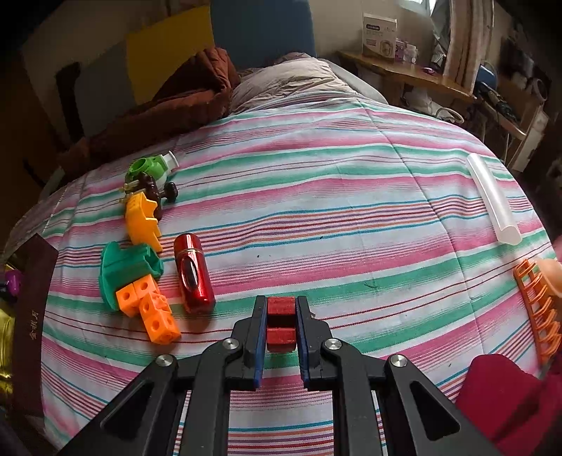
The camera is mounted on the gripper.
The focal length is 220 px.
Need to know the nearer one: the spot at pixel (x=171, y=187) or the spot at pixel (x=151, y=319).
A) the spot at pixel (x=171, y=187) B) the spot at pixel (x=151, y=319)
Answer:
B)
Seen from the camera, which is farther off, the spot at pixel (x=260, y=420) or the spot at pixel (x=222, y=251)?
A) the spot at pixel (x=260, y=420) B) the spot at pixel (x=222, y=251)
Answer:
B)
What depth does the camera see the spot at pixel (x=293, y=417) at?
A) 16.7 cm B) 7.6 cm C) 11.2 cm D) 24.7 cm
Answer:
C)
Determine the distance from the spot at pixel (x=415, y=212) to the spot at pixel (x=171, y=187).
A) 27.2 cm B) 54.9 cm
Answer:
A)
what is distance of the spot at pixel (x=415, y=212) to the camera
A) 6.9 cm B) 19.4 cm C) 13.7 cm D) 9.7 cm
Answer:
B)
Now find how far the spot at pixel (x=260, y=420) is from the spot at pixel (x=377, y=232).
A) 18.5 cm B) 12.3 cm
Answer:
A)
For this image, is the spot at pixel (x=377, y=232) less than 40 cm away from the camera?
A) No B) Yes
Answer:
B)
